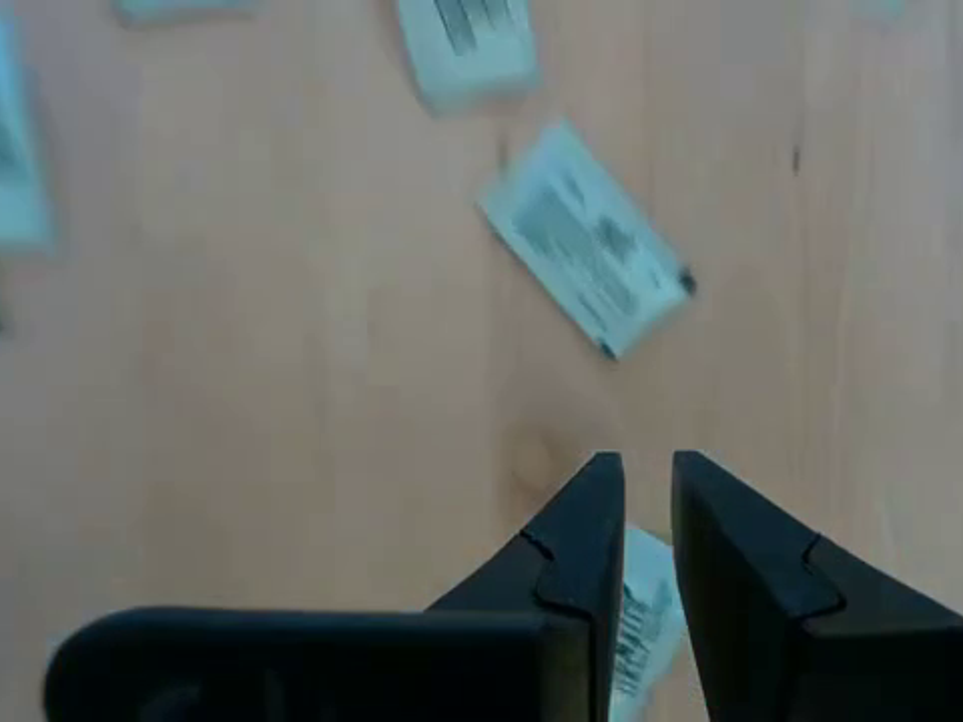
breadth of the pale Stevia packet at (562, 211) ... 3.6 cm
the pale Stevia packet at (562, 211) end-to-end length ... 6.1 cm
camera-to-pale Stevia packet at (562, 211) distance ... 18.6 cm
